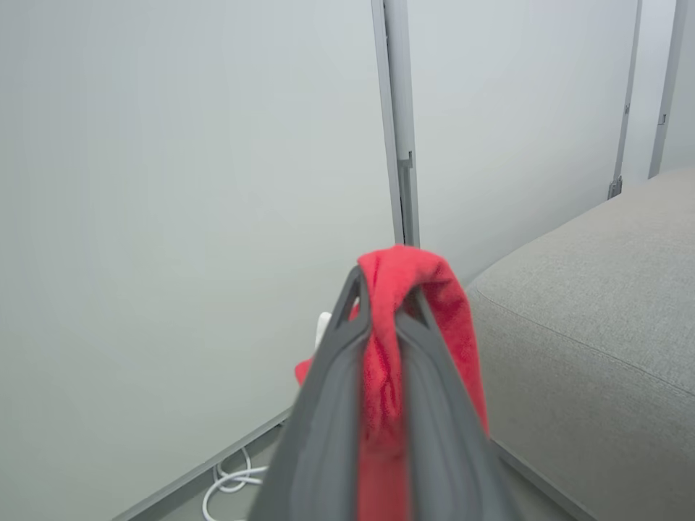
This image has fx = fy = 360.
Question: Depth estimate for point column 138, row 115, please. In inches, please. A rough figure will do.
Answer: 18 in

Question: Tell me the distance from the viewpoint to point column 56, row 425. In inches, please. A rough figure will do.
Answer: 20 in

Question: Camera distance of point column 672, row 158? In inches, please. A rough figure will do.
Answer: 39 in

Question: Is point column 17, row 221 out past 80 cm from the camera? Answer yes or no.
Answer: no

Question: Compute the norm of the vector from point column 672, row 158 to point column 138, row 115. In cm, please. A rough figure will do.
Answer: 141 cm

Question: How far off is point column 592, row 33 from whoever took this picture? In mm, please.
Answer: 933 mm

